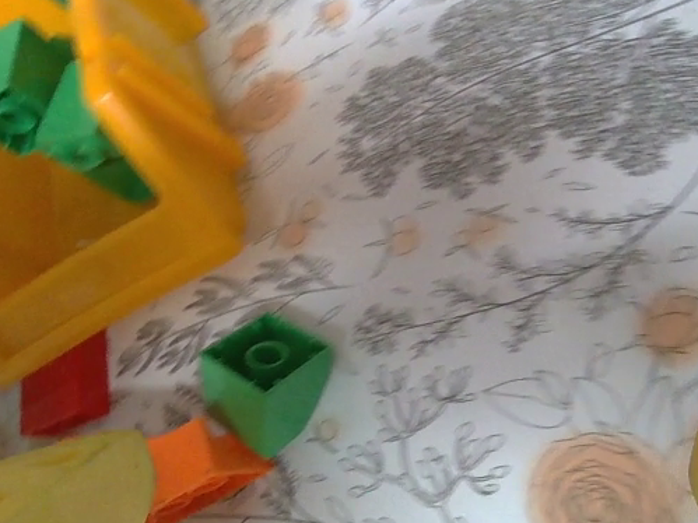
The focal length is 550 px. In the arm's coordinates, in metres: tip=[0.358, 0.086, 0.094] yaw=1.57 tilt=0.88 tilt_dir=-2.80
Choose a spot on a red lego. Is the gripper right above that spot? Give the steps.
Red lego: pixel (65, 395)
Where the gripper would land: (521, 452)
Offset right in the picture ≈ -0.178 m
Offset up in the picture ≈ 0.024 m
Picture right, in the arm's axes = (cos(yaw), sin(yaw)) = (cos(1.57), sin(1.57)) = (0.001, 1.000)
Picture up, in the arm's axes = (-sin(yaw), cos(yaw)) = (-1.000, 0.001)
Move = offset right · picture right + offset up · picture up = -0.178 · (0.001, 1.000) + 0.024 · (-1.000, 0.001) = (-0.024, -0.178) m
New position = tip + move = (0.358, 0.086) + (-0.024, -0.178) = (0.334, -0.092) m
Length of the move = √((-0.024)² + (-0.178)²) = 0.180 m
Lined up (within 0.02 m)? 0.180 ≥ 0.02, so no
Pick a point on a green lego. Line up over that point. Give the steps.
Green lego: pixel (266, 371)
Where the gripper would land: (521, 452)
Offset right in the picture ≈ -0.076 m
Offset up in the picture ≈ 0.026 m
Picture right, in the arm's axes = (cos(yaw), sin(yaw)) = (cos(1.57), sin(1.57)) = (0.001, 1.000)
Picture up, in the arm's axes = (-sin(yaw), cos(yaw)) = (-1.000, 0.001)
Move = offset right · picture right + offset up · picture up = -0.076 · (0.001, 1.000) + 0.026 · (-1.000, 0.001) = (-0.026, -0.076) m
New position = tip + move = (0.358, 0.086) + (-0.026, -0.076) = (0.332, 0.010) m
Length of the move = √((-0.026)² + (-0.076)²) = 0.080 m
Lined up before moving (within 0.02 m)? 0.080 ≥ 0.02, so no
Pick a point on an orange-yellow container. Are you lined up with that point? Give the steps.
Orange-yellow container: pixel (114, 245)
Where the gripper would land: (521, 452)
Offset right in the picture ≈ -0.127 m
Offset up in the picture ≈ 0.070 m
Picture right, in the arm's axes = (cos(yaw), sin(yaw)) = (cos(1.57), sin(1.57)) = (0.001, 1.000)
Picture up, in the arm's axes = (-sin(yaw), cos(yaw)) = (-1.000, 0.001)
Move = offset right · picture right + offset up · picture up = -0.127 · (0.001, 1.000) + 0.070 · (-1.000, 0.001) = (-0.070, -0.127) m
New position = tip + move = (0.358, 0.086) + (-0.070, -0.127) = (0.288, -0.041) m
Length of the move = √((-0.070)² + (-0.127)²) = 0.145 m
Lined up (within 0.02 m)? 0.145 ≥ 0.02, so no
